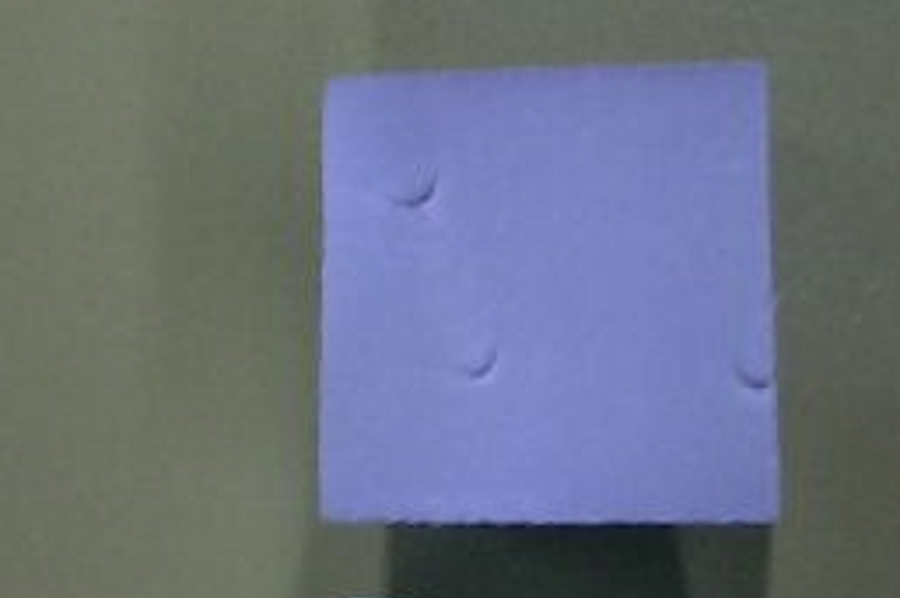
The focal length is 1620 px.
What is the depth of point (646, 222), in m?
0.213
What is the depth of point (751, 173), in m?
0.212
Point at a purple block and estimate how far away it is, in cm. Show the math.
Location: (548, 354)
Edge pixels: (536, 72), (550, 523)
Size in the image = √((550 - 536)² + (523 - 72)²) = 451 px
Real size ≈ 6.0 cm
Distance from the camera = focal length × real size / size in the image = 1620 × 6.0 / 451 = 21.6 cm
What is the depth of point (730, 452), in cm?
20.8
